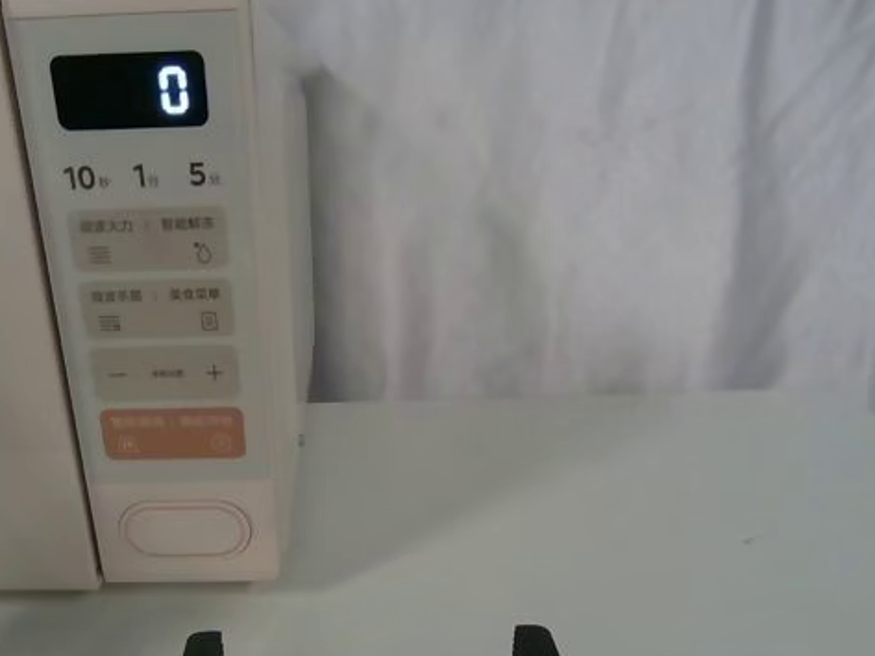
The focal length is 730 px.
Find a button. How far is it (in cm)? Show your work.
Position in the image: (184, 525)
Edge pixels: (123, 528), (250, 528)
Size in the image = 250 − 123 = 127 px
True size ≈ 5.6 cm
Distance from the camera = focal length × true size / size in the image = 730 × 5.6 / 127 = 32.2 cm
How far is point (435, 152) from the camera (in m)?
0.542
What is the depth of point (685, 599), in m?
0.330
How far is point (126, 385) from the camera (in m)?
0.287
